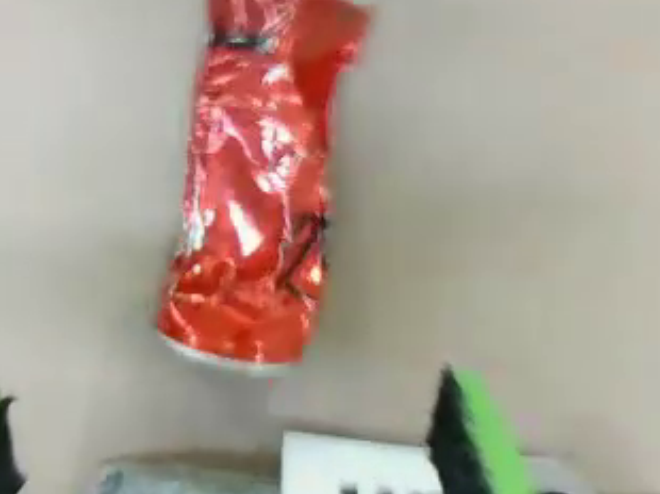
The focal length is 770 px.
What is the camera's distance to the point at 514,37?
26.7cm

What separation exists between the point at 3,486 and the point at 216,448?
167 millimetres

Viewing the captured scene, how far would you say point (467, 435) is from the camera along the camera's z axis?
0.419 feet

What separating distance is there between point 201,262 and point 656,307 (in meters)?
0.185

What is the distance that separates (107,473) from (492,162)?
0.185 m

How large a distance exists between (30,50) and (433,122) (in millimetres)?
144

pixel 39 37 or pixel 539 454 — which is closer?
pixel 39 37

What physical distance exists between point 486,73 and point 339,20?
2.80 inches

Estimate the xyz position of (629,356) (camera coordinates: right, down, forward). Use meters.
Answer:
(0.122, 0.045, 0.299)

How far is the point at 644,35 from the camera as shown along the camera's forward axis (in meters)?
0.273

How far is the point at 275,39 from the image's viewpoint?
0.712ft

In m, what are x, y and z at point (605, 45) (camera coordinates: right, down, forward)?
(0.105, -0.072, 0.272)

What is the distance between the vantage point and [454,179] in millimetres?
274

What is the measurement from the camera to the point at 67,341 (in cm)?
27.0

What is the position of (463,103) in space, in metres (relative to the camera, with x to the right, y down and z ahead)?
(0.048, -0.050, 0.269)

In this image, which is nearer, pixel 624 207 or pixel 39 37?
pixel 39 37

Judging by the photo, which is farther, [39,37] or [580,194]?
[580,194]

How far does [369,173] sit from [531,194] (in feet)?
0.202

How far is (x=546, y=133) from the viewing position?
0.903 feet

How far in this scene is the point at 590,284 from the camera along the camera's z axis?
11.40 inches

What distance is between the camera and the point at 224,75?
22.7cm
